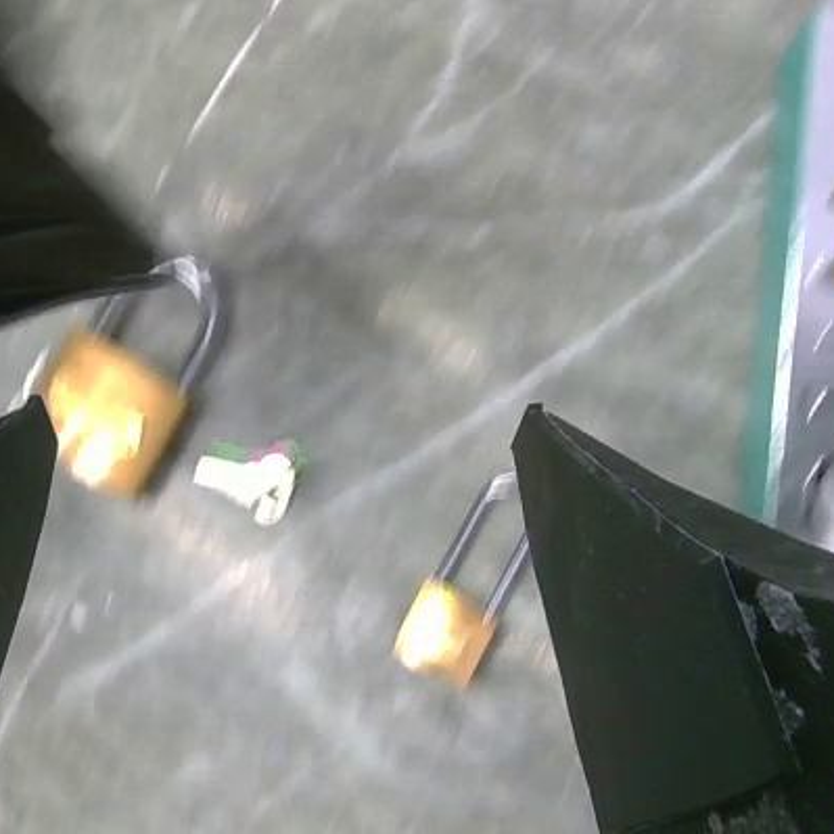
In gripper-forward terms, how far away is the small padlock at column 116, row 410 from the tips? 11.1 cm
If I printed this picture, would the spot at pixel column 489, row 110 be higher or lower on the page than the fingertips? higher
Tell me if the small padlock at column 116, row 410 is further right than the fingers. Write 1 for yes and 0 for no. 0
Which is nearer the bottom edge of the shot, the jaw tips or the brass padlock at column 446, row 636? the brass padlock at column 446, row 636
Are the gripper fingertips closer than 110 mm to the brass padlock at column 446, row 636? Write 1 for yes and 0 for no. 0
